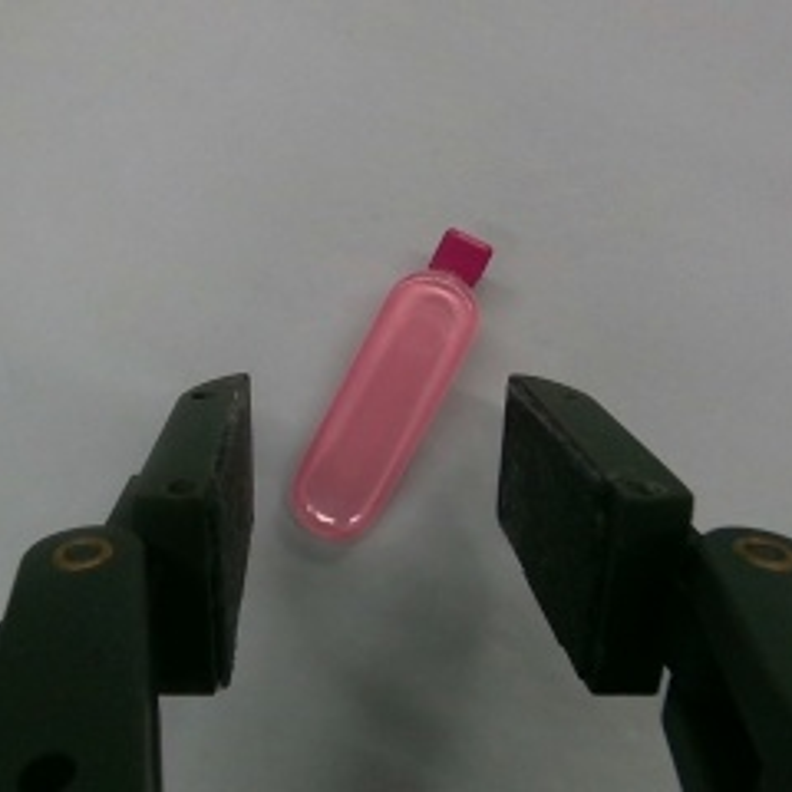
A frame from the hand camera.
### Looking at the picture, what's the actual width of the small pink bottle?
15mm

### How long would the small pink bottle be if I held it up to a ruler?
53mm

